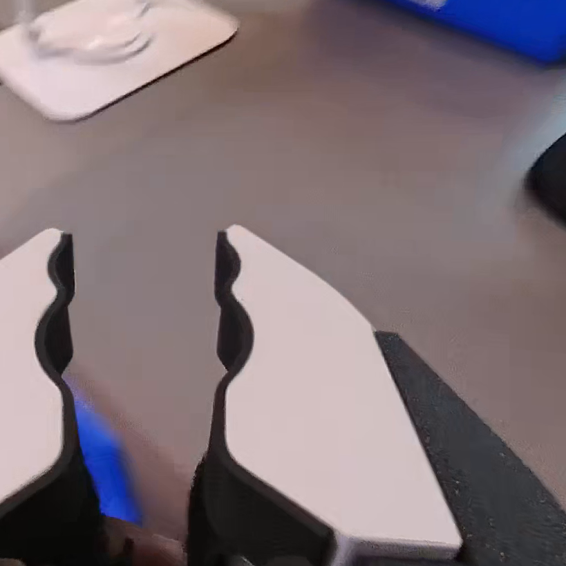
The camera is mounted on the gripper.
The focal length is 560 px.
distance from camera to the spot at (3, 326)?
Somewhere near 87 millimetres.
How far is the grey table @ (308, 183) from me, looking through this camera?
447 millimetres.
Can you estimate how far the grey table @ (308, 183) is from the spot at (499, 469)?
I get 381 millimetres.
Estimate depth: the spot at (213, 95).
Roughly 499 millimetres from the viewpoint.
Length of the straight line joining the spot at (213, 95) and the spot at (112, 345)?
Close to 269 millimetres.
